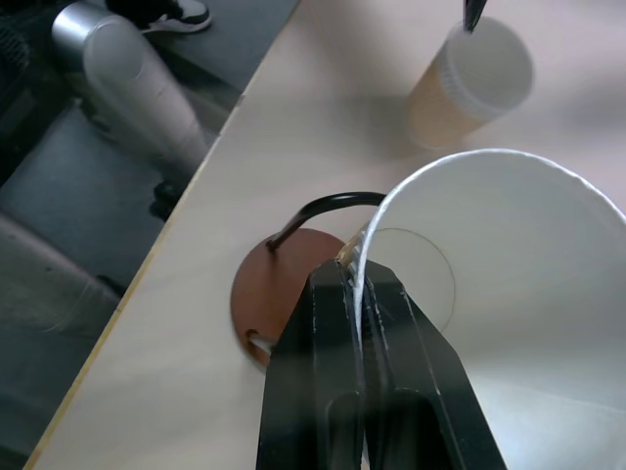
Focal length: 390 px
Measured from the camera, pixel <337, 175> is 31.7cm away.
From the camera, pixel <52, 288> is more distant than pixel <295, 16> by 9.2cm.
Along the camera's viewing axis, pixel <337, 20> is 34.9cm out.
Pixel <478, 97> appears at a camera distance of 27.0cm.
By my estimate, pixel <326, 37> is 34.1cm from the camera.
The real-world distance between pixel <478, 97> and pixel <337, 20> is approximately 15.7cm.
